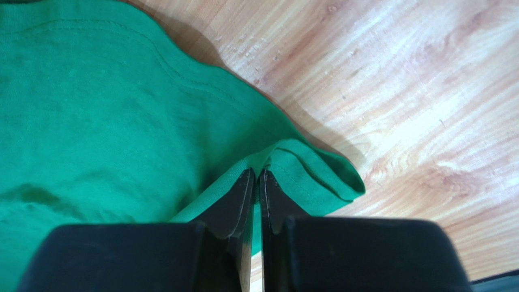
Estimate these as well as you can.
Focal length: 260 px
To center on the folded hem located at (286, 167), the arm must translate right.
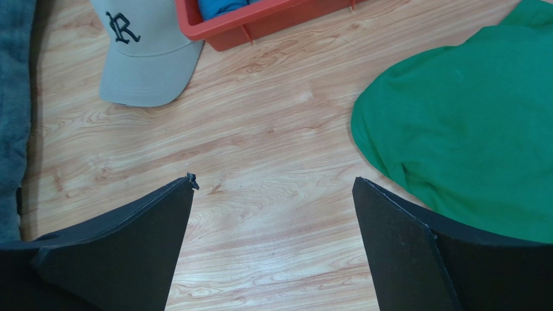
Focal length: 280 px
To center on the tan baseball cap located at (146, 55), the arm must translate left.
